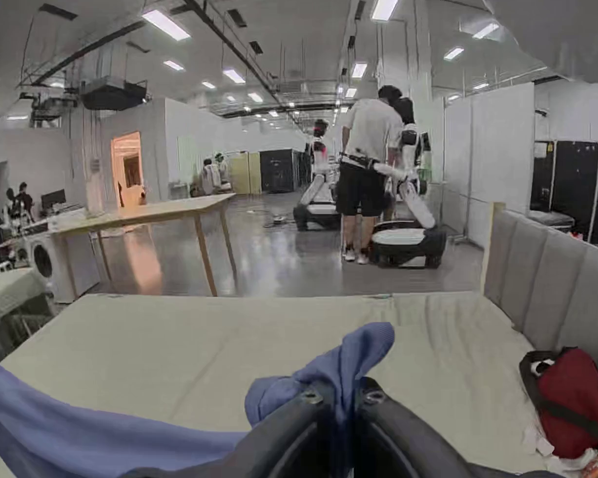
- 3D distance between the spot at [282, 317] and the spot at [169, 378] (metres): 0.43
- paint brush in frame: No.
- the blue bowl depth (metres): Blue bowl not found.
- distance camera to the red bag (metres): 0.28
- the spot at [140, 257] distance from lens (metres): 3.68
